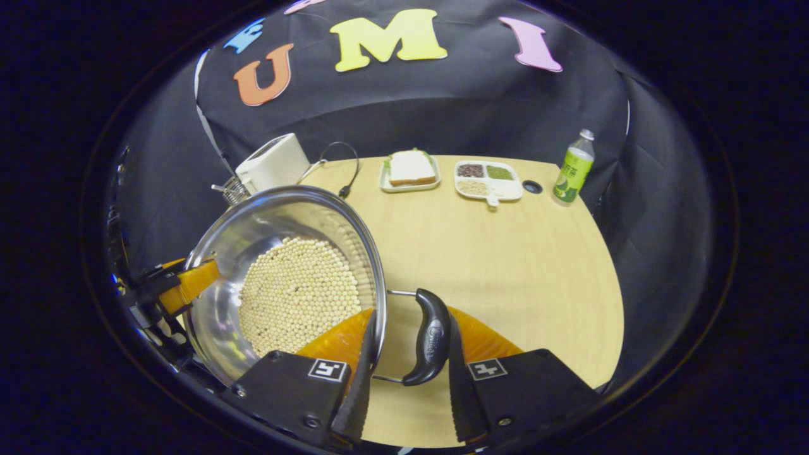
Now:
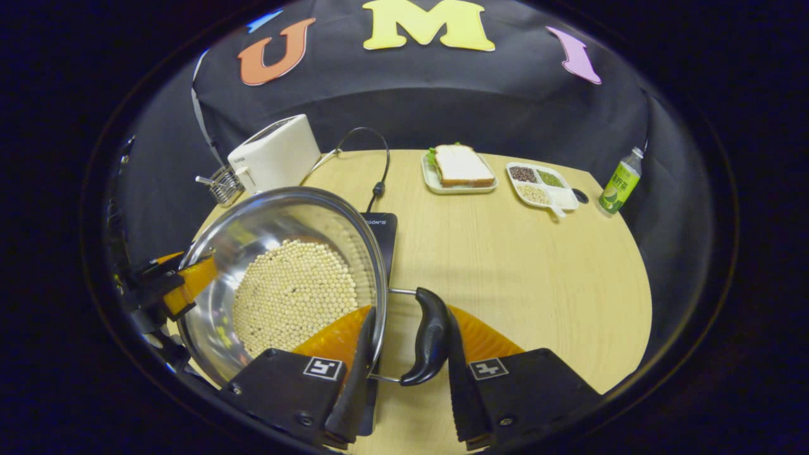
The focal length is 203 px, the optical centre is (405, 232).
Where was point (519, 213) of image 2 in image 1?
[457, 205]
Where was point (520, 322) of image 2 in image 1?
hidden
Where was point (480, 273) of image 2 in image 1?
[403, 250]
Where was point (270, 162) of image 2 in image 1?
[269, 173]
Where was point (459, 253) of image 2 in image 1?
[391, 235]
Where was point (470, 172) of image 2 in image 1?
[414, 172]
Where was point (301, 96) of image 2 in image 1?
[294, 115]
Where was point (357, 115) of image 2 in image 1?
[338, 130]
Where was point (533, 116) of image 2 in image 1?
[493, 115]
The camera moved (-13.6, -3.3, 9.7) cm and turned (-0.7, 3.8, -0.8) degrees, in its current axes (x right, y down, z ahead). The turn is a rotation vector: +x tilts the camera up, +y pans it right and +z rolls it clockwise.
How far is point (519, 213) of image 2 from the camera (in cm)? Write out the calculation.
Match in image 1: (457, 205)
Lens distortion: too large to triangulate
Estimated depth: about 34.0 cm
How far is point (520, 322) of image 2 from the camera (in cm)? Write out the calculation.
Match in image 1: hidden, so can't triangulate
Estimated depth: about 21.3 cm
